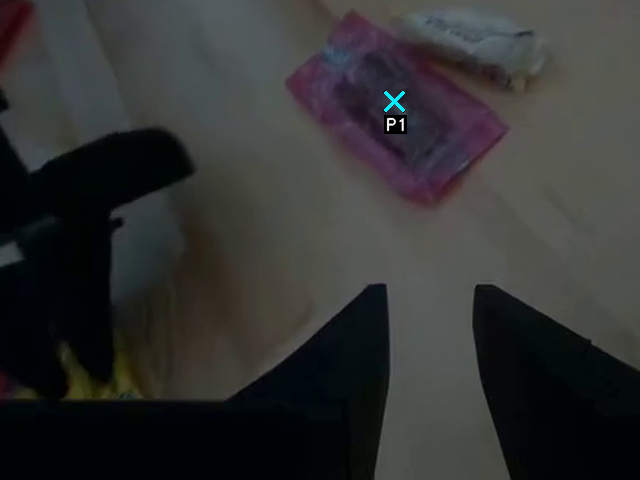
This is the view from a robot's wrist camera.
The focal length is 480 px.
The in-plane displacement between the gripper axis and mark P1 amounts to 0.9 cm left and 3.0 cm up.
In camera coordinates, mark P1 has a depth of 22.0 cm.
